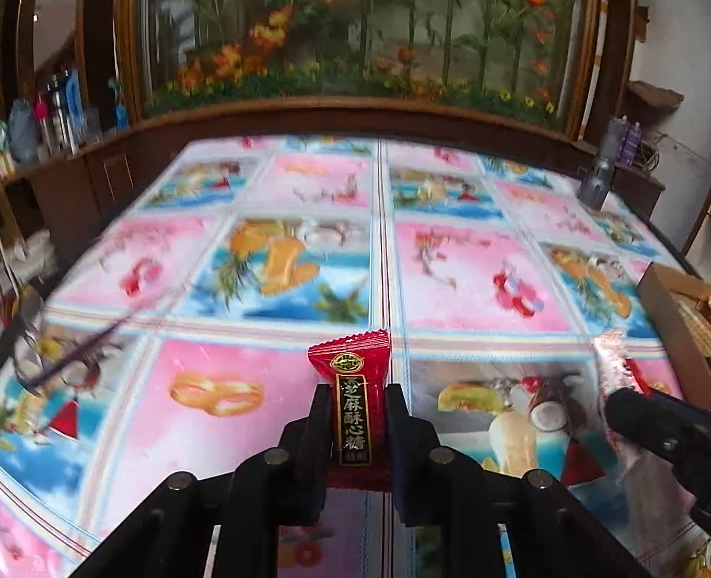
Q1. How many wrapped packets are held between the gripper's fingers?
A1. Just one

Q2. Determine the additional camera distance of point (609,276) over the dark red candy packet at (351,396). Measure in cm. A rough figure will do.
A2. 14 cm

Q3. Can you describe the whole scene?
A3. A black two-fingered gripper holds a small red packet with gold writing over a table with a pink and blue checkered cloth printed with fruit and beach pictures. A cardboard box and another wrapped item are on the right, next to part of another black device. In the background, there are bottles on the left and a wood-framed panel with orange flowers and green plants.

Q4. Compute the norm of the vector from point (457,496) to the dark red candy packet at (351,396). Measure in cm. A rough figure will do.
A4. 6 cm

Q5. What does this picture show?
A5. A black gripper holds a small red packet with Chinese characters above a table covered with a colorful patterned tablecloth.

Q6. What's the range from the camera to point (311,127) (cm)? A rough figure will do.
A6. 105 cm

